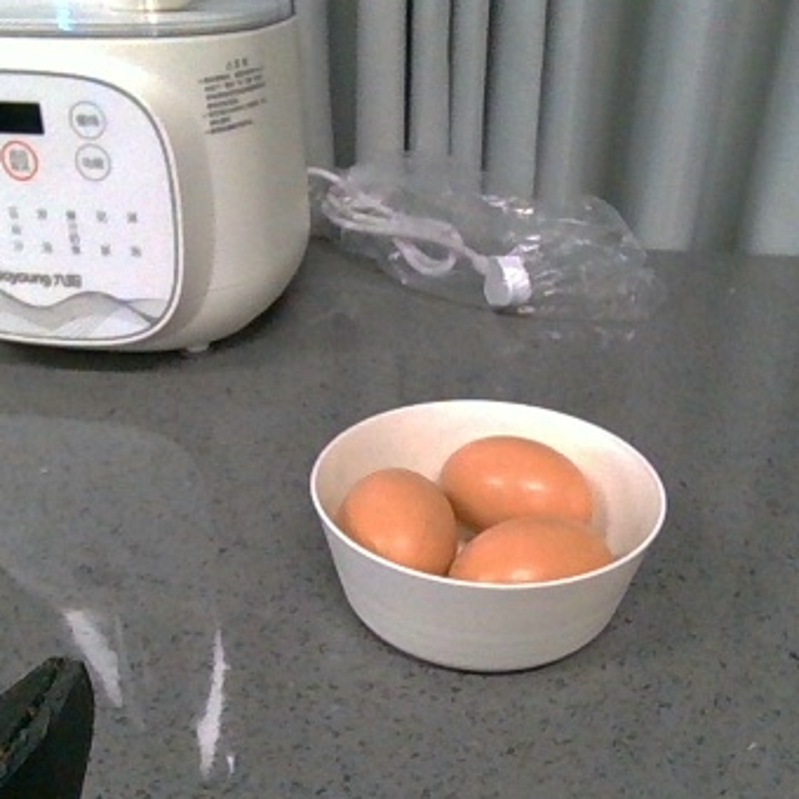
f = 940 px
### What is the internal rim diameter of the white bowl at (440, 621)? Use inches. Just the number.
4

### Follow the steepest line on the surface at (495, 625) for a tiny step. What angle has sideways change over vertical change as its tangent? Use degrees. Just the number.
14

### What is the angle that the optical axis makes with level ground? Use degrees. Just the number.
26

